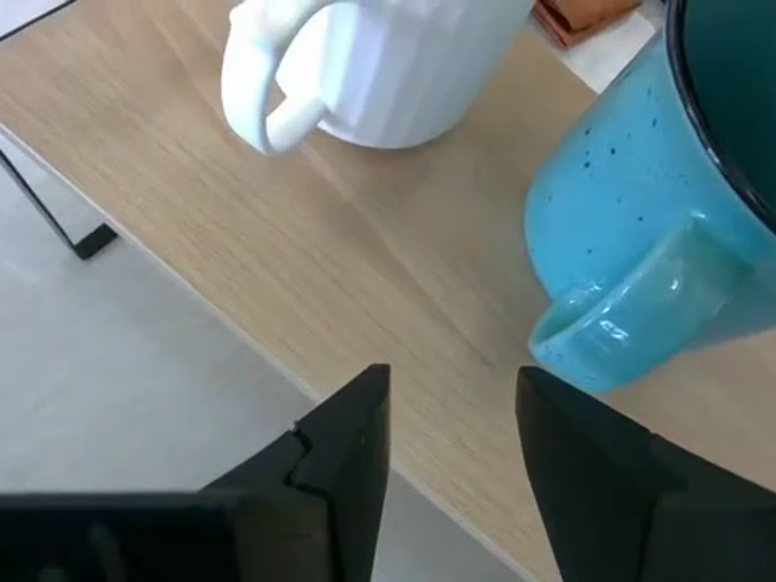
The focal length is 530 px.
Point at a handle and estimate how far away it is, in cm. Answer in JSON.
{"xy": [610, 332], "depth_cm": 14.1}
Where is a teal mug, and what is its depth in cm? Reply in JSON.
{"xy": [721, 225], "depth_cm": 12.8}
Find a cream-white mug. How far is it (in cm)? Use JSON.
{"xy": [380, 65], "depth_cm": 15.1}
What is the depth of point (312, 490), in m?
0.058
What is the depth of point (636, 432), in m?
0.075
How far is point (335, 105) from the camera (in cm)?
17.1
